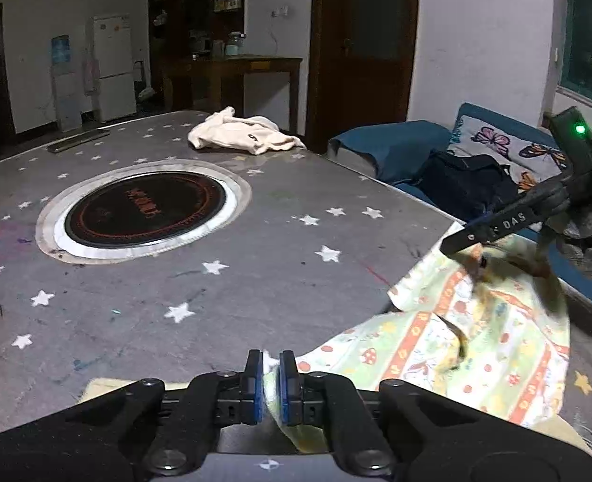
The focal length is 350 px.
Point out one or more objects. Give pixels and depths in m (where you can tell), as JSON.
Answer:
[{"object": "patterned cloth", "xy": [471, 357]}, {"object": "cream garment", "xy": [242, 133], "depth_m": 0.650}]

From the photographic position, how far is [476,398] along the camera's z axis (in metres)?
0.199

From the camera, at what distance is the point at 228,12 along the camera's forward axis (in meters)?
2.872

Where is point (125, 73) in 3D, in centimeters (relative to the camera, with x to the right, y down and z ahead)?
(-210.6, -218.8, 371.3)

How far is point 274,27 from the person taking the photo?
2.487 m

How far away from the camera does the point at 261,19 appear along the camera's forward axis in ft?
8.341

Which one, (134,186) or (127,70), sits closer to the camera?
(134,186)

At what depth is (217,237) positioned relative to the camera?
388 millimetres

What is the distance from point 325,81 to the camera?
2.429m

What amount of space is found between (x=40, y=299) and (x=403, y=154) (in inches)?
52.08

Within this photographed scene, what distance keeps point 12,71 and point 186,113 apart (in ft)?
13.678

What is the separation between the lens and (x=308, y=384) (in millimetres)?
108

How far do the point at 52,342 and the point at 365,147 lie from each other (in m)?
1.234

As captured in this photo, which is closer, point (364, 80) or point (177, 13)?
point (364, 80)

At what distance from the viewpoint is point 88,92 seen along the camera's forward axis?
3.699 m

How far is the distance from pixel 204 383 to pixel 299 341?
0.177 m

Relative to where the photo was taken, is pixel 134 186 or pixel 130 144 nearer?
pixel 134 186

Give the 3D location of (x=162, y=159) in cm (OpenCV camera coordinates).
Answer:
(-24.6, -15.6, 61.1)
